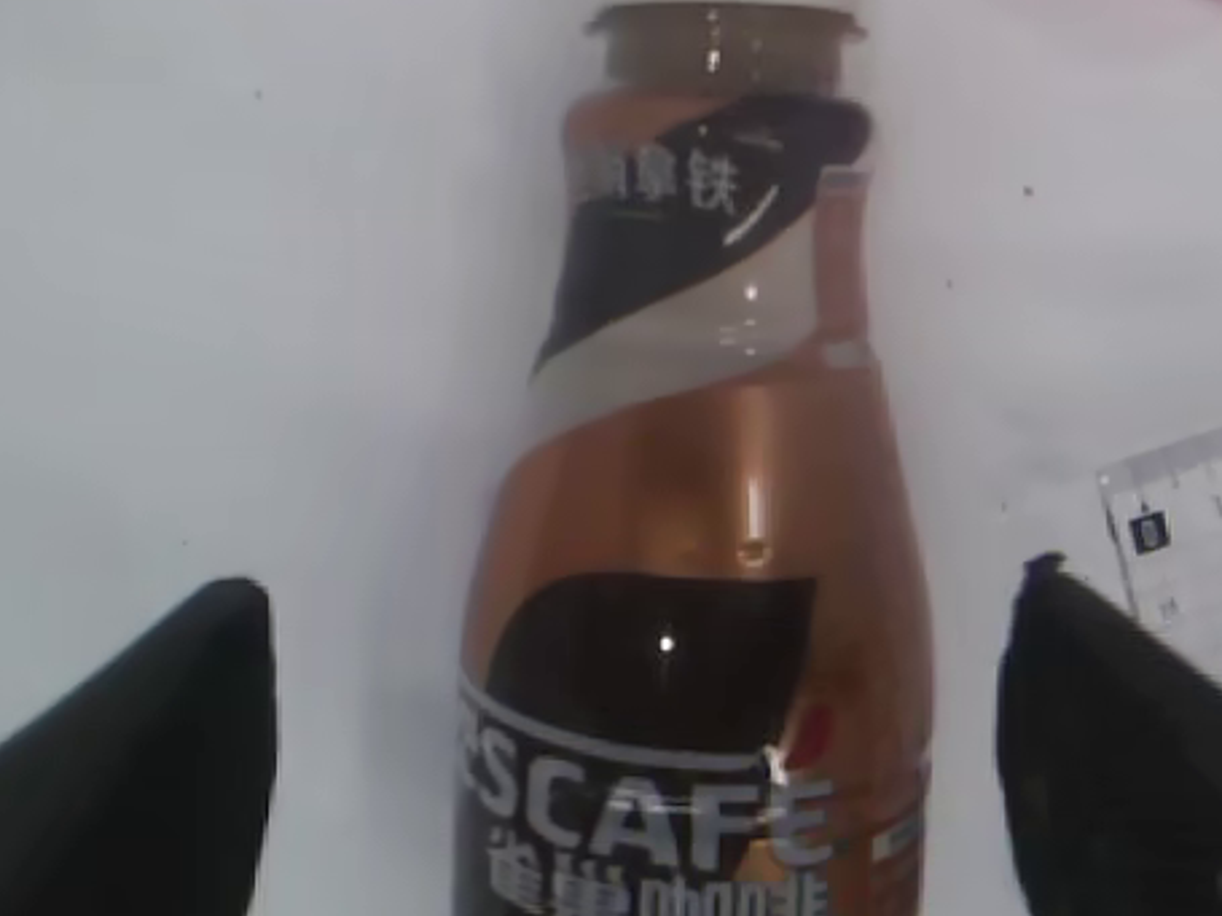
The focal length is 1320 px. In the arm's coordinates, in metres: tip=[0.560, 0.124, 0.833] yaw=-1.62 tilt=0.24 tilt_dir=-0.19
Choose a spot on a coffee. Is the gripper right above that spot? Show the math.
Coffee: at (699, 527)
Going straight down, the gripper lands at: (630, 603)
Gap right in the picture ~ 0.008 m
Gap up in the picture ~ 0.008 m
Picture right, in the arm's axes = (cos(yaw), sin(yaw)) = (cos(-1.62), sin(-1.62)) = (-0.049, -0.999)
Picture up, in the arm's axes = (-sin(yaw), cos(yaw)) = (0.999, -0.049)
Move = gap right * picture right + gap up * picture up = 0.008 * (-0.049, -0.999) + 0.008 * (0.999, -0.049) = (0.008, -0.008) m
New position = tip + move = (0.560, 0.124) + (0.008, -0.008) = (0.568, 0.116) m
Distance to move = sqrt(0.008**2 + (-0.008)**2) = 0.011 m
Lined up (within 0.02 m)? 0.011 < 0.02, so yes
